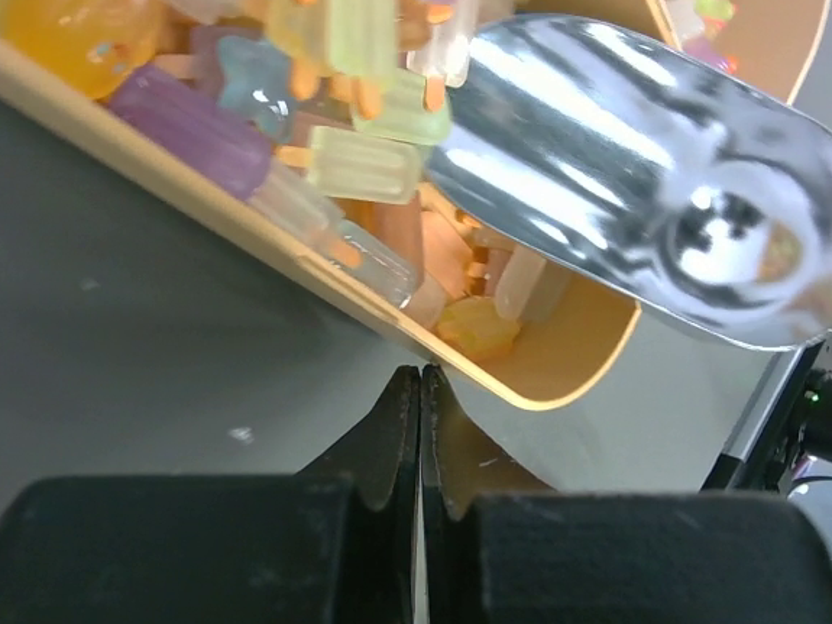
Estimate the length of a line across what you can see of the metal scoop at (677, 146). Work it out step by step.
Actual size ≈ 5.7 cm
Endpoints: (612, 286), (714, 70)
Size in the image = √((714 − 612)² + (286 − 70)²) = 239 px
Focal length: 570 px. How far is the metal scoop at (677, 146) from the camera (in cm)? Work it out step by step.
Distance from the camera = focal length × actual size / size in the image = 570 × 5.7 / 239 = 13.6 cm
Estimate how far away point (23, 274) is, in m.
0.10
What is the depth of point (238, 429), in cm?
14.1
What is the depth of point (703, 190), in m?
0.14
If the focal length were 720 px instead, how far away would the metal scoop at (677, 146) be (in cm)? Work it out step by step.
Distance from the camera = focal length × actual size / size in the image = 720 × 5.7 / 239 = 17.2 cm
